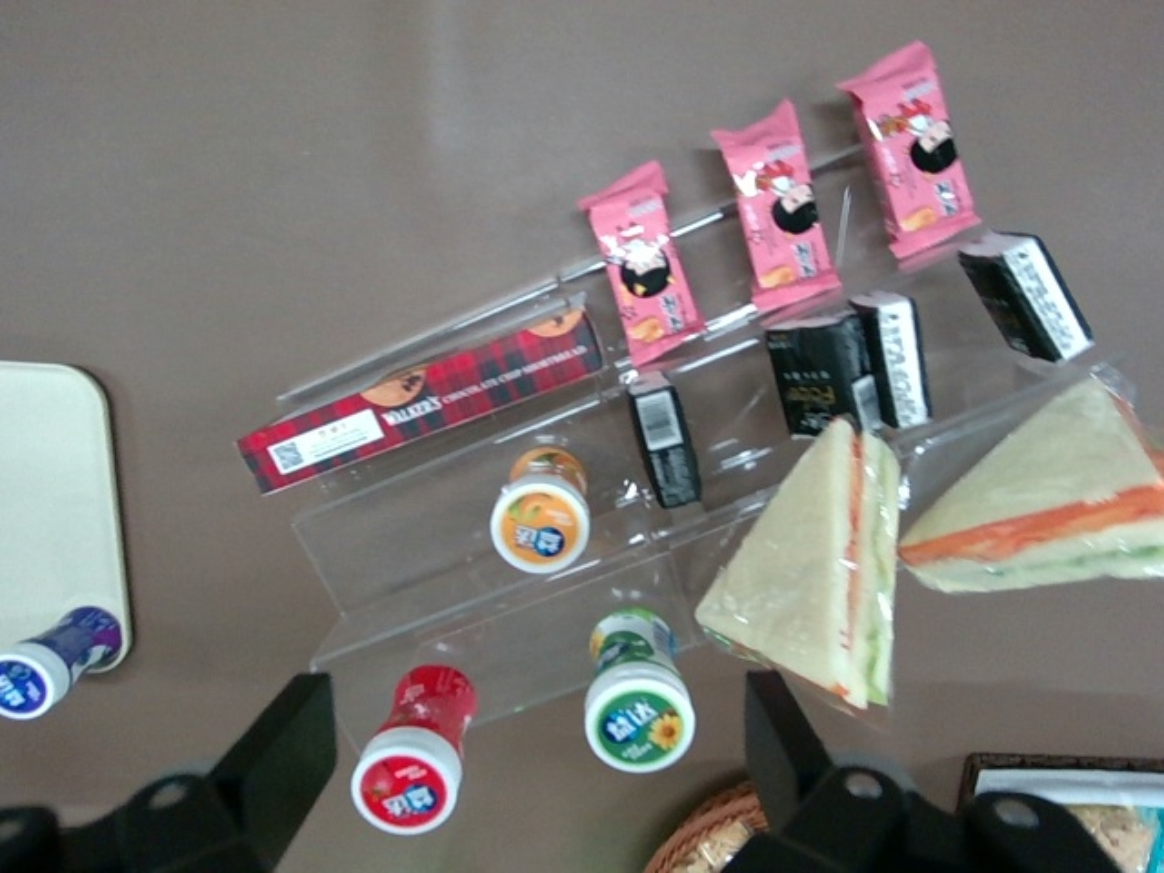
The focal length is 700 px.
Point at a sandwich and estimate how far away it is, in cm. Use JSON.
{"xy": [1061, 504], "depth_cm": 33.4}
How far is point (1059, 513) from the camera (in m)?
0.335
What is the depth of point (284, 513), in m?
0.574
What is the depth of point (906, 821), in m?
0.090
